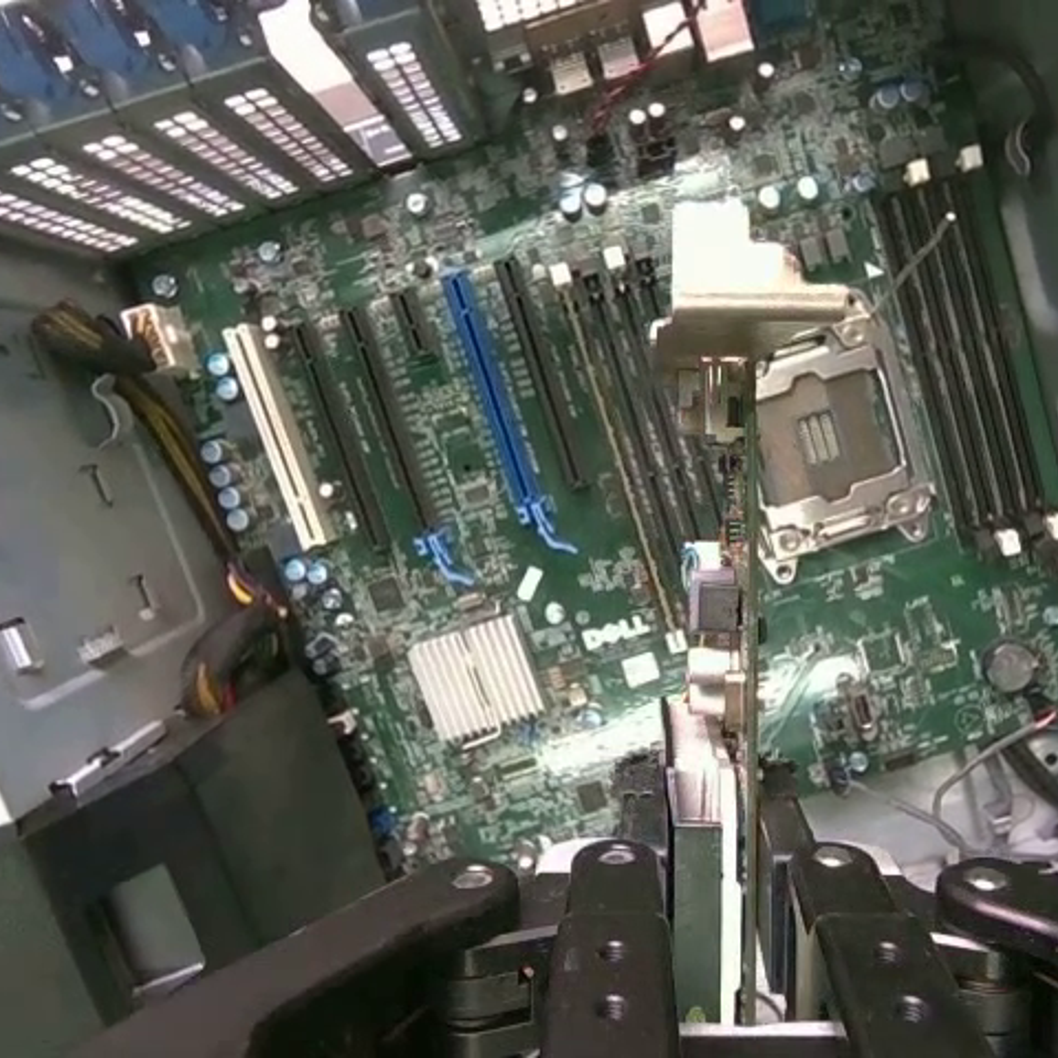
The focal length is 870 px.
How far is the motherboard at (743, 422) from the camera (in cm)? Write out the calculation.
Actual size ≈ 30.4 cm
Edges: (281, 573), (1023, 332)
Apparent size = √((1023 - 281)² + (573 - 332)²) = 780 px
Depth = focal length × actual size / apparent size = 870 × 30.4 / 780 = 33.9 cm
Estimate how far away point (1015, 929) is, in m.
0.09
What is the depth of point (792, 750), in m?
0.36
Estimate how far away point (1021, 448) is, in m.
0.34
